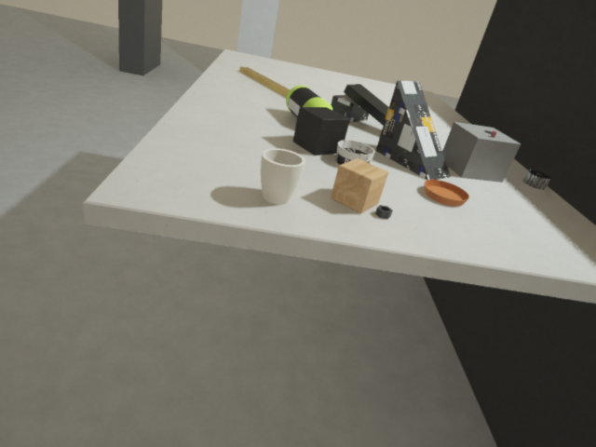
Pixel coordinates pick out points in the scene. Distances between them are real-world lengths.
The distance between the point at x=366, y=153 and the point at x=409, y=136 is 3 inches.
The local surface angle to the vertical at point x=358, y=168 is 89 degrees.
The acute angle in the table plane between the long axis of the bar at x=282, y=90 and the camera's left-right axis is 54 degrees.
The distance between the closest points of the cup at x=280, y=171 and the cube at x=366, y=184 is 2 inches.
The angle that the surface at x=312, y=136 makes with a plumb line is 0 degrees.
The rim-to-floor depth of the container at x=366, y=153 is 1 inch.
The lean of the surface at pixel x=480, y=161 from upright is 0 degrees.
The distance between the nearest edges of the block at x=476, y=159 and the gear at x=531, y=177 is 2 inches.
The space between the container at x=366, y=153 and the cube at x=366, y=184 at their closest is 3 inches.
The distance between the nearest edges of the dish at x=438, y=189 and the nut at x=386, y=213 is 4 inches.
